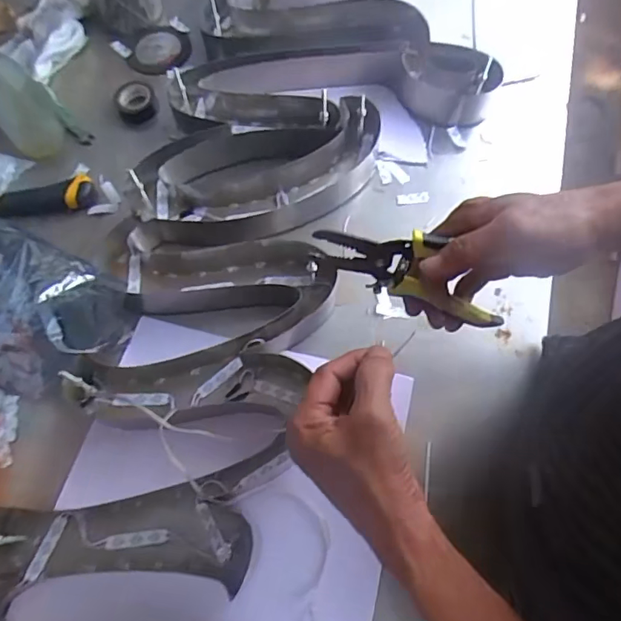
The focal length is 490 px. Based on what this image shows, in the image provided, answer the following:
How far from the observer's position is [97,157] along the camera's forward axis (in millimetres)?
683

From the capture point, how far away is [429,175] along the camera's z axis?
629 millimetres

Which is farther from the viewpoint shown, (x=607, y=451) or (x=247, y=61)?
(x=247, y=61)

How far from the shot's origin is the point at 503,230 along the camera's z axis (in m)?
0.31

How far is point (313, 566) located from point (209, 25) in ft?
2.27

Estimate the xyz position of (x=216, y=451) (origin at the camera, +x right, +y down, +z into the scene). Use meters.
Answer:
(-0.087, 0.132, 0.453)

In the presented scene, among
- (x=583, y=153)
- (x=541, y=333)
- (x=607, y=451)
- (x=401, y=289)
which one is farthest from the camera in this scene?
(x=583, y=153)

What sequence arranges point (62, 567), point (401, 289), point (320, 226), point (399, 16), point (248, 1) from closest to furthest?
point (401, 289) < point (62, 567) < point (320, 226) < point (399, 16) < point (248, 1)

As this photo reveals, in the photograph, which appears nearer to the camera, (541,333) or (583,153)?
(541,333)

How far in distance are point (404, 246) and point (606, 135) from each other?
1684 millimetres

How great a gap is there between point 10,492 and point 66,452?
0.06m

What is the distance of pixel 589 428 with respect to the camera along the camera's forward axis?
29.2 centimetres

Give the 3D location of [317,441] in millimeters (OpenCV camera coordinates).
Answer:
(4, 81, 299)

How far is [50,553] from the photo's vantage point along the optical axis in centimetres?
46.6

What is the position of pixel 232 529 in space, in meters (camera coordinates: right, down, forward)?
(-0.075, 0.212, 0.471)

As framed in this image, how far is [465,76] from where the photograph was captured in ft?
2.10

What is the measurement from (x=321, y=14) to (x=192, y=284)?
43.5 centimetres

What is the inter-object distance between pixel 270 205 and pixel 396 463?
1.357 feet

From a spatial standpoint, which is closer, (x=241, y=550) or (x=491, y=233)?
(x=491, y=233)

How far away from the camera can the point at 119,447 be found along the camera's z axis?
51.4 centimetres

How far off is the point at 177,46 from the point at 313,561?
0.72 meters

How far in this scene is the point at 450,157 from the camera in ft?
2.10

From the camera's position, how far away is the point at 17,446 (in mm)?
522
